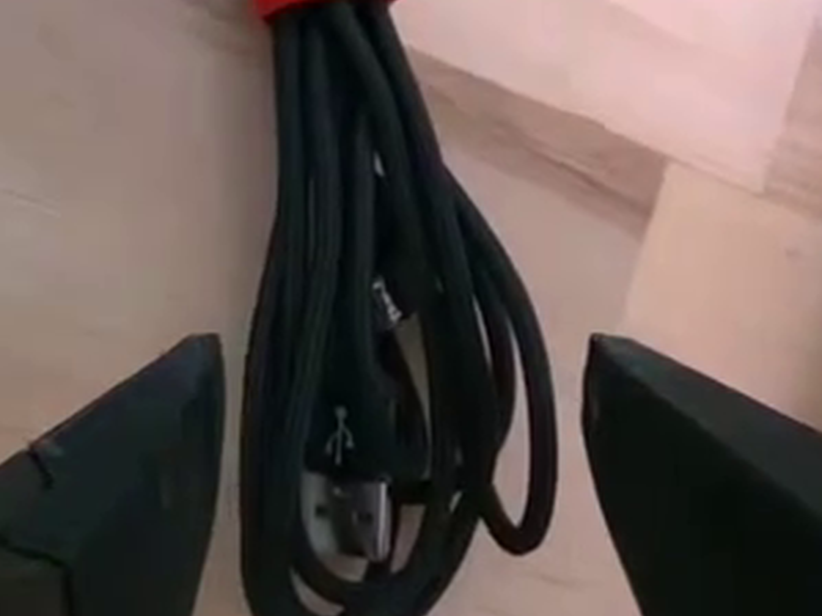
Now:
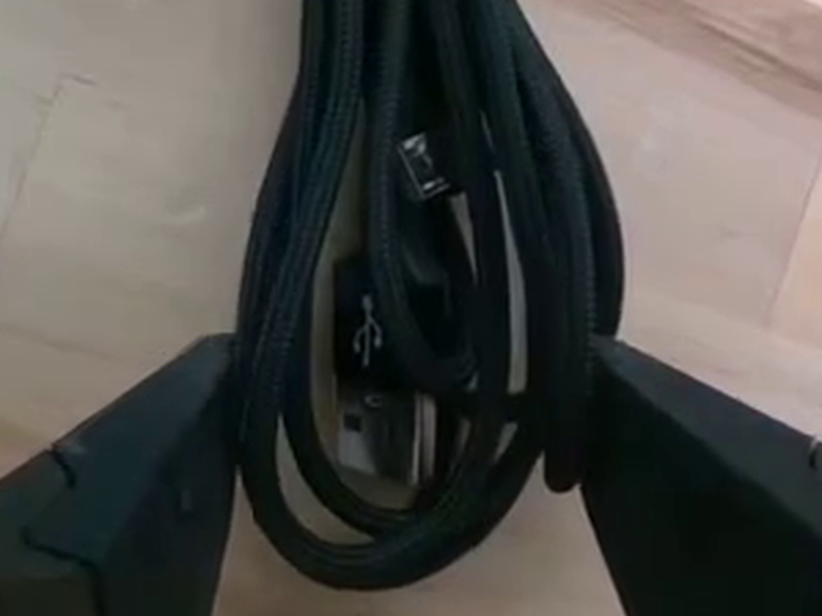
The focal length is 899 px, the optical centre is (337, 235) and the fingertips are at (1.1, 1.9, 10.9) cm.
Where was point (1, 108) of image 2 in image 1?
out of view
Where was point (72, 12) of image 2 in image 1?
[13, 139]
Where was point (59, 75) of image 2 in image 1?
out of view
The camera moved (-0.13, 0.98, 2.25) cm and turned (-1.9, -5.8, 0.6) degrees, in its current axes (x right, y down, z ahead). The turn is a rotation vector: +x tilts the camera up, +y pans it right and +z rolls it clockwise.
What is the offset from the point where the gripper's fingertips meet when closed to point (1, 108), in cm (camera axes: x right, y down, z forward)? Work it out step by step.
In image 1: out of view, so can't triangulate
Depth ≈ 11.2 cm
Right of the camera = (x - centre x) * depth / focal length = (1 - 337) * 11.2 / 899 = -4.2 cm
Down from the camera = (y - centre y) * depth / focal length = (108 - 235) * 11.2 / 899 = -1.6 cm
Offset = (right, down, depth) - fingertips = (-4.2, -1.6, 11.2) - (1.1, 1.9, 10.9) = (-5.3, -3.5, 0.3) cm
Between the fingers? no
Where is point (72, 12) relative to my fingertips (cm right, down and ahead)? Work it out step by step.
In image 1: (13, 139)
Lens distortion: small
With the camera's turn undone = (13, 139) rotated by (1.9, 5.8, -0.6) degrees = (110, 115)
Disparity in y = 115 - 12 = 103 px
Pixels from centre = 115 - 235 = -120 px
Depth = (focal length * move down - pixels from centre * move ahead) / disparity = (899 * 0.98 - (-120) * 2.25) / 103 = (881.02 - (-270)) / 103 = 1151.02 / 103 = 11.2 cm
Right of the camera = (x - centre x) * depth / focal length = (72 - 337) * 11.2 / 899 = -3.3 cm
Down from the camera = (y - centre y) * depth / focal length = (12 - 235) * 11.2 / 899 = -2.8 cm
Offset = (right, down, depth) - fingertips = (-3.3, -2.8, 11.2) - (1.1, 1.9, 10.9) = (-4.4, -4.7, 0.3) cm
Between the fingers? no
